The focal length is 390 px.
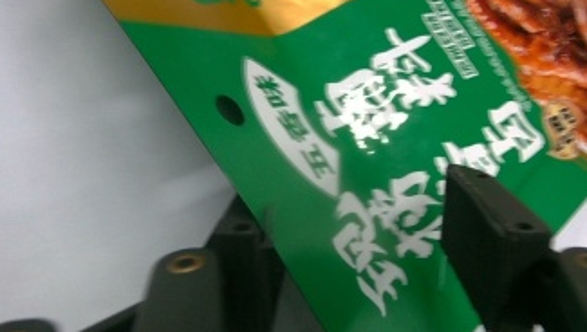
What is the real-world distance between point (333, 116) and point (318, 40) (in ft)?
0.097

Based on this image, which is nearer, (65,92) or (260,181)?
(260,181)

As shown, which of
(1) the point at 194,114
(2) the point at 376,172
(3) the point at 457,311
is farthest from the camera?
(2) the point at 376,172

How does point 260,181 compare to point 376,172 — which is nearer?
point 260,181

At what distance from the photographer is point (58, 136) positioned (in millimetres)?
100

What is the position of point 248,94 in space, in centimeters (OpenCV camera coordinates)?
(-0.9, -1.5, 8.5)

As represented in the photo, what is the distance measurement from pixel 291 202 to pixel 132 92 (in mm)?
57

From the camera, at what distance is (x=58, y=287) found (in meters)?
0.091

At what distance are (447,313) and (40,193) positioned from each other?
0.100 metres

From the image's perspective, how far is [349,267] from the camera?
0.282 ft

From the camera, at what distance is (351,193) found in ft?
0.303

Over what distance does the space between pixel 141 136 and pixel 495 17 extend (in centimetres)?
13.6

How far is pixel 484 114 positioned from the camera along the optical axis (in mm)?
130

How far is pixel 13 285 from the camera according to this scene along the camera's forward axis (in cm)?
8.9

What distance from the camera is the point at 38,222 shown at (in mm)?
94

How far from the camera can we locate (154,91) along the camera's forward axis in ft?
0.361

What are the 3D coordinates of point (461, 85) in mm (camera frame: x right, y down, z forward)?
(58, -28, 131)

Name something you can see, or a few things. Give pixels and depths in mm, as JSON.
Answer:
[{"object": "pouch", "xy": [371, 156], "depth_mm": 116}]
